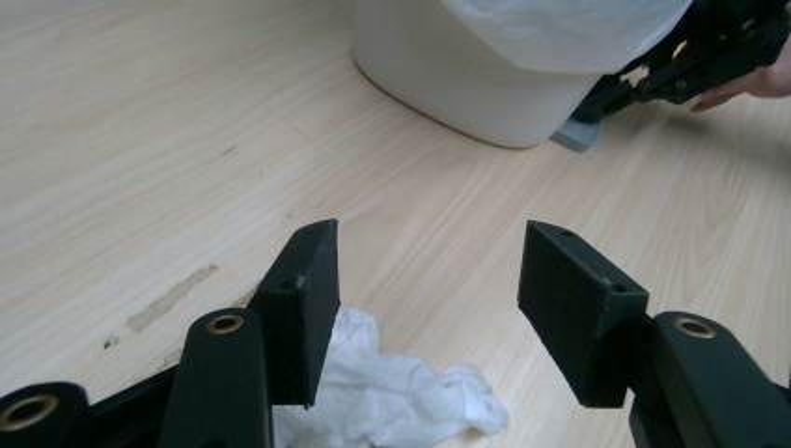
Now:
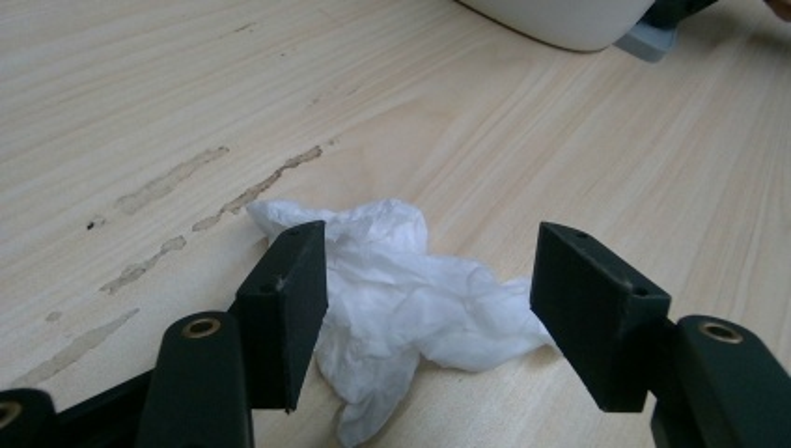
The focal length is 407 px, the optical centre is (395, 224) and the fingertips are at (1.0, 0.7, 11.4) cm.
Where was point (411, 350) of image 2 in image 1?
[362, 440]
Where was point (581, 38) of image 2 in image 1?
[516, 136]
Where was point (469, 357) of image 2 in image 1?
[410, 441]
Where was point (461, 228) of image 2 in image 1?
[409, 325]
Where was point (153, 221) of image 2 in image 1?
[157, 336]
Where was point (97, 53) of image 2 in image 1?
[109, 185]
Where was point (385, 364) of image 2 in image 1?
out of view
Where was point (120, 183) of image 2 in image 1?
[129, 305]
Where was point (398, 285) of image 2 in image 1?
[353, 385]
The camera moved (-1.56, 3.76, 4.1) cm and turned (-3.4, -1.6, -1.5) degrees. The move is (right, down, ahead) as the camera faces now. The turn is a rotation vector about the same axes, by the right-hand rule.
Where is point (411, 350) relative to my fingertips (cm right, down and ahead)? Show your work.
In image 1: (362, 440)
Lens distortion: small
Without the rotation = (362, 440) rotated by (3.4, 1.6, 1.5) degrees = (369, 409)
Disparity in y = 409 - 350 = 59 px
Pixels from centre = 409 - 224 = 185 px
Depth = (focal length * move down - pixels from centre * move ahead) / disparity = (407 * 3.76 - 185 * 4.1) / 59 = (1530.32 - 758.5) / 59 = 771.82 / 59 = 13.1 cm
Right of the camera = (x - centre x) * depth / focal length = (411 - 395) * 13.1 / 407 = 0.5 cm
Down from the camera = (y - centre y) * depth / focal length = (350 - 224) * 13.1 / 407 = 4.1 cm
From the fingertips = (right, down, depth) - fingertips = (0.5, 4.1, 13.1) - (1.0, 0.7, 11.4) = (-0.5, 3.4, 1.7) cm
Between the fingers? no
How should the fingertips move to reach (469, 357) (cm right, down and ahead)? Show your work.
In image 1: (410, 441)
Lens distortion: small
Without the rotation = (410, 441) rotated by (3.4, 1.6, 1.5) degrees = (416, 412)
Disparity in y = 412 - 357 = 55 px
Pixels from centre = 412 - 224 = 188 px
Depth = (focal length * move down - pixels from centre * move ahead) / disparity = (407 * 3.76 - 188 * 4.1) / 55 = (1530.32 - 770.8) / 55 = 759.52 / 55 = 13.8 cm
Right of the camera = (x - centre x) * depth / focal length = (469 - 395) * 13.8 / 407 = 2.5 cm
Down from the camera = (y - centre y) * depth / focal length = (357 - 224) * 13.8 / 407 = 4.5 cm
From the fingertips = (right, down, depth) - fingertips = (2.5, 4.5, 13.8) - (1.0, 0.7, 11.4) = (1.5, 3.8, 2.4) cm
Between the fingers? no
